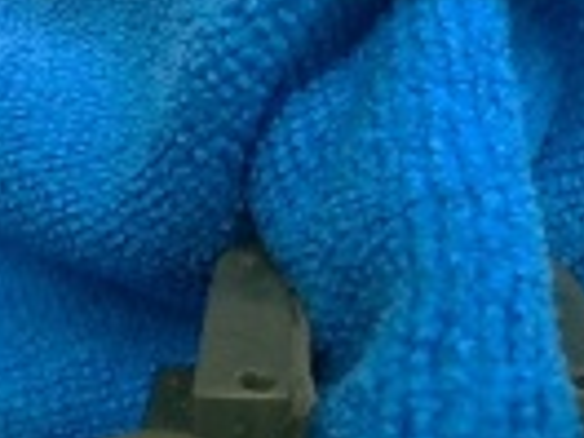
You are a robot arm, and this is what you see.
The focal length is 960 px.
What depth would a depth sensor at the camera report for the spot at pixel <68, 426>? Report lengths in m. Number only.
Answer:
0.098
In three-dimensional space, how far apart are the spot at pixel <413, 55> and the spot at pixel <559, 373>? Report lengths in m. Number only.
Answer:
0.032
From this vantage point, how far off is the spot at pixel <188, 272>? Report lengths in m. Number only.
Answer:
0.100
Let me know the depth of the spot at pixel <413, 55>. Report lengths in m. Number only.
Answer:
0.088
